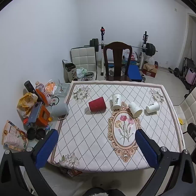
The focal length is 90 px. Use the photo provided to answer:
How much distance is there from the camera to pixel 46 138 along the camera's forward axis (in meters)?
0.080

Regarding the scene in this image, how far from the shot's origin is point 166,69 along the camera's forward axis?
2.313 meters

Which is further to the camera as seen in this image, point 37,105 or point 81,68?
point 81,68

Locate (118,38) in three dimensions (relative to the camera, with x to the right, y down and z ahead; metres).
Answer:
(0.504, -1.480, 1.910)

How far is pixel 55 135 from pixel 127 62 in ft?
4.684

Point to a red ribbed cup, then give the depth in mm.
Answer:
(97, 104), 579 mm

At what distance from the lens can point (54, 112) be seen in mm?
553

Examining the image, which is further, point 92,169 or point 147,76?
point 147,76

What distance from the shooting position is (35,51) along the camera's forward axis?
1.938ft

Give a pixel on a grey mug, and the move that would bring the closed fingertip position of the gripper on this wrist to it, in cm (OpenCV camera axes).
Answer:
(59, 110), offset (-24.4, 3.7, 43.2)

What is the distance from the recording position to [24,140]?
17.25 inches

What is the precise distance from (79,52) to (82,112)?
1.086 metres

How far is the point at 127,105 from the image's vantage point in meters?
0.643

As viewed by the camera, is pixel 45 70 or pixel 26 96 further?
pixel 45 70

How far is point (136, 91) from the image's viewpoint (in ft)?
2.412

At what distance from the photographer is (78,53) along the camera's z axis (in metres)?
1.333

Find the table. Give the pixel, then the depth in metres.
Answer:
(163, 135), 0.461 metres

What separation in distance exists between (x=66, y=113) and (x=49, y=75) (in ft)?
1.722

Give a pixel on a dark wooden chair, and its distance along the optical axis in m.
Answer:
(117,60), 1.257 m

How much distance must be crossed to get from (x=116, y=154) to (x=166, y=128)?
1.307 feet

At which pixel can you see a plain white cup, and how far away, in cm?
(135,109), 54.3 cm

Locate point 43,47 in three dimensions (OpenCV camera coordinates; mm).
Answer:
(-519, -491, 688)
